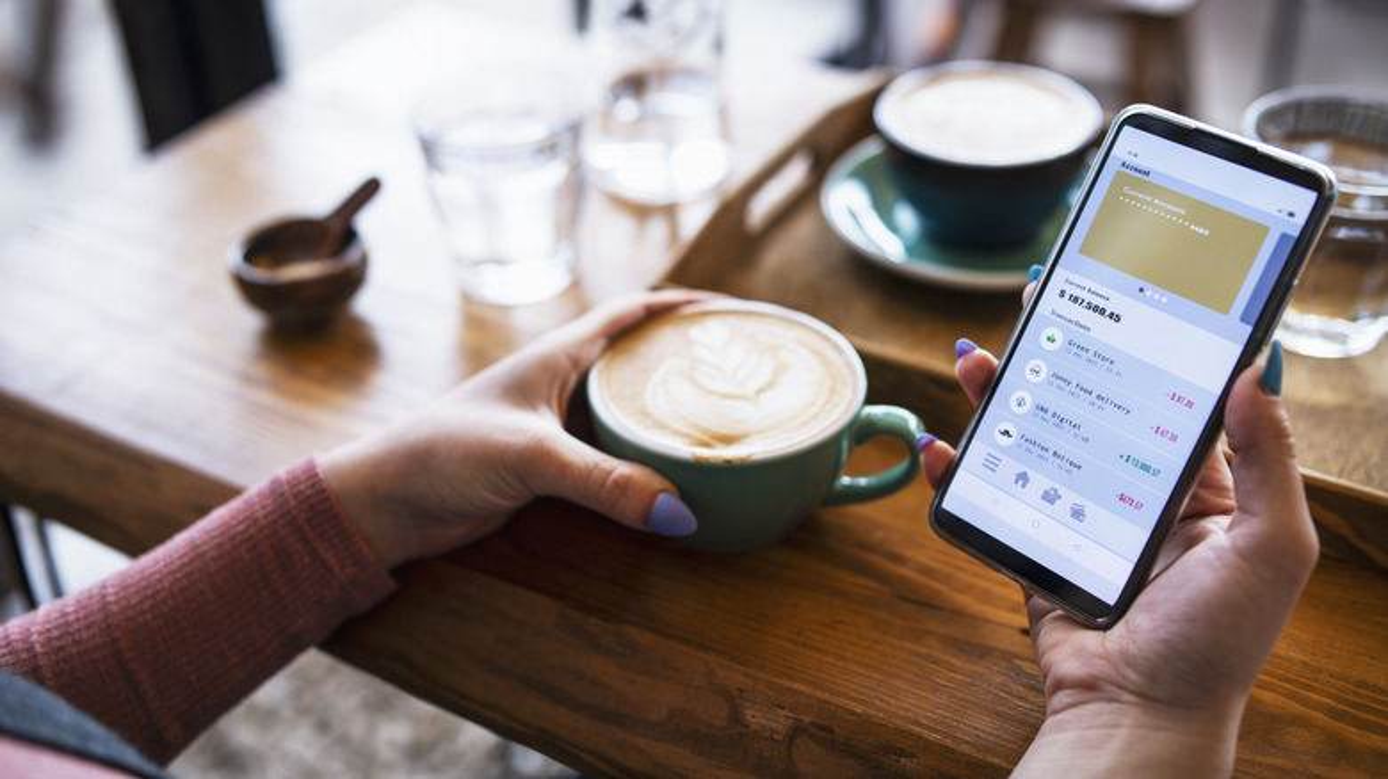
What's the z-distance of the smartphone at (1130, 358) from the camera in meters?
That's 0.546 meters.
What's the z-distance of the green ceramic cup at (776, 465) from the camera in meters?
That's 0.577 meters.
What's the z-distance of the ceramic dish at (903, 233) from the camera in meters?
That's 0.752 meters.
What's the z-distance of the small wooden bowl at (298, 273) from the camera in meters?
That's 0.750 meters.
What's the z-distance of the glass of water at (506, 180) from the camera in meters?
That's 0.741 meters.
What's the z-distance of the spot at pixel (705, 361) from the camera in meters?
That's 0.623 meters.
Give me the direct distance from the small wooden bowl at (298, 273) to the coffee at (728, 383). Use meters.
~0.238 meters
Which sits in front relative to the camera, the coffee at (728, 383) or the spot at pixel (413, 351)?
Going with the coffee at (728, 383).
